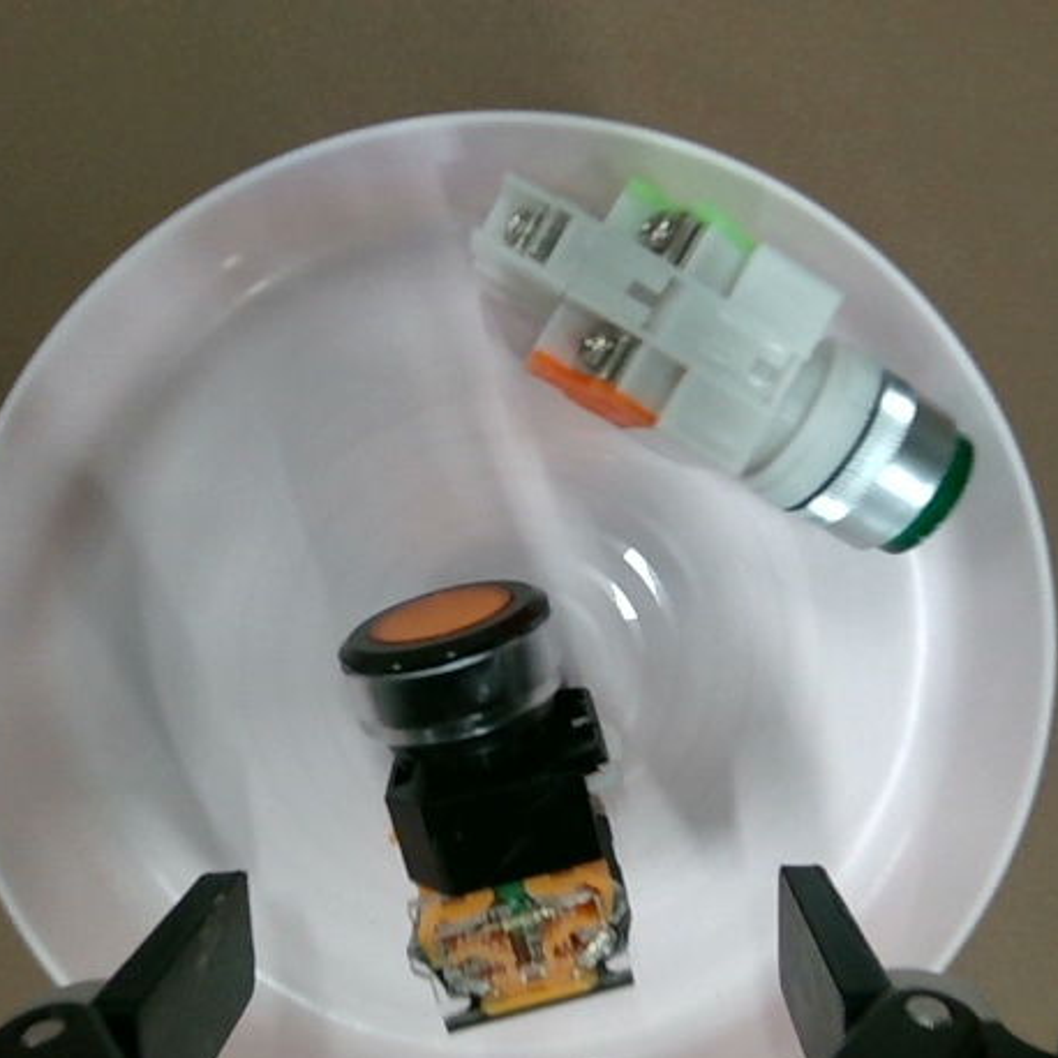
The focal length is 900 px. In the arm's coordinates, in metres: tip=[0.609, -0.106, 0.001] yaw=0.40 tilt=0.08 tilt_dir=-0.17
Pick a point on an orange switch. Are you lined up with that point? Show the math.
Orange switch: at (481, 793)
Spot straight below the gripper: (514, 883)
Offset right in the picture ≈ -0.004 m
Offset up in the picture ≈ 0.028 m
Picture right, in the arm's axes = (cos(yaw), sin(yaw)) = (cos(0.40), sin(0.40)) = (0.921, 0.389)
Picture up, in the arm's axes = (-sin(yaw), cos(yaw)) = (-0.389, 0.921)
Move = offset right × picture right + offset up × picture up = -0.004 × (0.921, 0.389) + 0.028 × (-0.389, 0.921) = (-0.015, 0.024) m
Goal = tip + move = (0.609, -0.106) + (-0.015, 0.024) = (0.594, -0.082) m
Distance to move = √((-0.015)² + 0.024²) = 0.028 m
Lined up (within 0.02 m)? 0.028 ≥ 0.02, so no
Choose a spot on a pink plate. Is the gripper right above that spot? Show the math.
Pink plate: at (86, 557)
Spot straight below the gripper: (514, 883)
Offset right in the picture ≈ -0.072 m
Offset up in the picture ≈ 0.062 m
Picture right, in the arm's axes = (cos(yaw), sin(yaw)) = (cos(0.40), sin(0.40)) = (0.921, 0.389)
Picture up, in the arm's axes = (-sin(yaw), cos(yaw)) = (-0.389, 0.921)
Move = offset right × picture right + offset up × picture up = -0.072 × (0.921, 0.389) + 0.062 × (-0.389, 0.921) = (-0.090, 0.029) m
Goal = tip + move = (0.609, -0.106) + (-0.090, 0.029) = (0.519, -0.077) m
Distance to move = √((-0.090)² + 0.029²) = 0.095 m
Lined up (within 0.02 m)? 0.095 ≥ 0.02, so no
